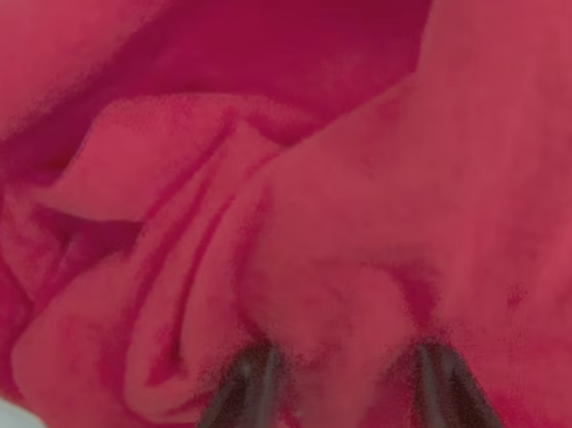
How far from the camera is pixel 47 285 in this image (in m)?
0.11

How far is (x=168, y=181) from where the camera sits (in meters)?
0.10

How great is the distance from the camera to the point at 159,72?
4.21 inches

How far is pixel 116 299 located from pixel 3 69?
0.04 metres

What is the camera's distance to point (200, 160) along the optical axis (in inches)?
4.13

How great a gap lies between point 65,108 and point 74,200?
1.5 cm

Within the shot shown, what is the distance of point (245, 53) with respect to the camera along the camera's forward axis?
10.8 centimetres

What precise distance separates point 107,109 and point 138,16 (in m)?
0.01

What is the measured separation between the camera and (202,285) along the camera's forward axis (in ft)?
0.33

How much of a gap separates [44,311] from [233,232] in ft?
0.11

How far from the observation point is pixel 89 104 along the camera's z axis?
0.350 feet

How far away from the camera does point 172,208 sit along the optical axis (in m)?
0.10

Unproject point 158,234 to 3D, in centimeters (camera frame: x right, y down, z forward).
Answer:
(-2.0, 0.4, 10.4)

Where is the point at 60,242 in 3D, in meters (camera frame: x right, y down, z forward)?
(-0.037, 0.005, 0.109)

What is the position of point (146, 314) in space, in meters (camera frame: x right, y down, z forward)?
(-0.022, 0.016, 0.101)

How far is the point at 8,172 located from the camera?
10.6 cm
